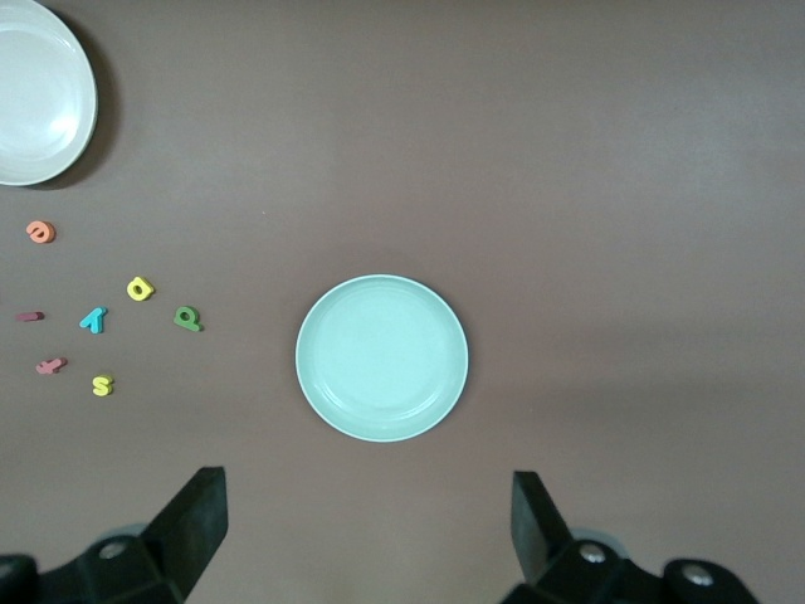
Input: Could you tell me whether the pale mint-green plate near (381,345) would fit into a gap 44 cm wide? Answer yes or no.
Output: Yes
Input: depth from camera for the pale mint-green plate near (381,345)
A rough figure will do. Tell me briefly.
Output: The pale mint-green plate near (381,345) appears at a camera distance of 58 cm.
